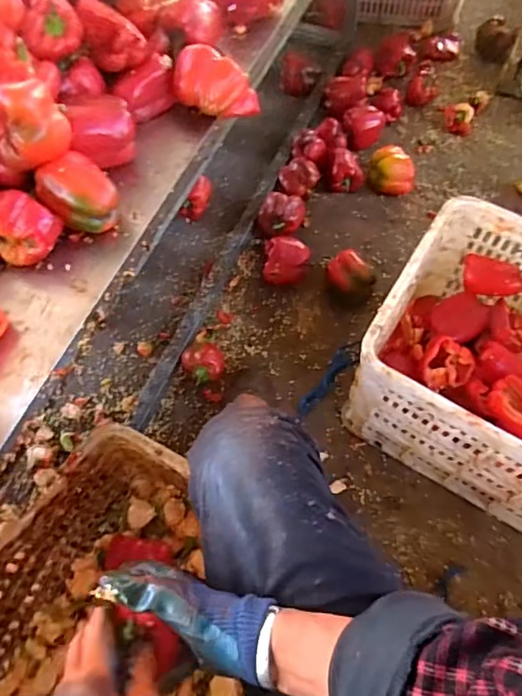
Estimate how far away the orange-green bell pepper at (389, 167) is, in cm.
119.8
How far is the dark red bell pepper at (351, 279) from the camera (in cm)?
106.0
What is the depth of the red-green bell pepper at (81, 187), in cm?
67.1
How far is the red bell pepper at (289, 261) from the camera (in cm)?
108.5
